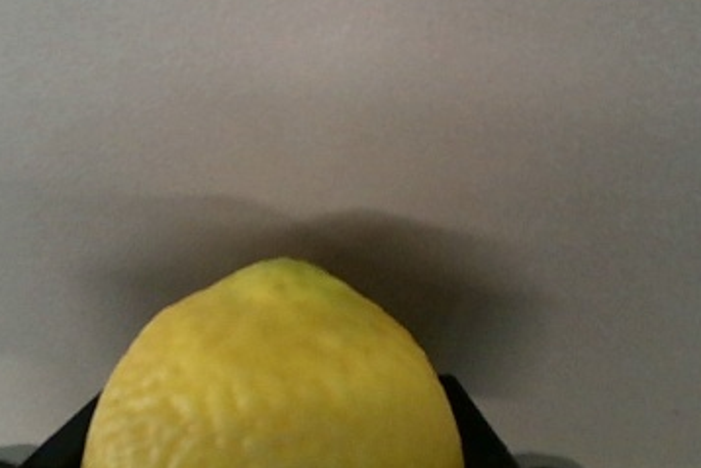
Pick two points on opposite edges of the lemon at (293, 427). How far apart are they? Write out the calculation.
Physical size ~ 5.3 cm
Endpoints: (91, 427), (455, 427)
Apparent size = 455 - 91 = 364 px
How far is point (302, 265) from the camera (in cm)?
13.1
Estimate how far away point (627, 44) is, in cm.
12.0
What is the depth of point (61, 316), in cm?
16.2
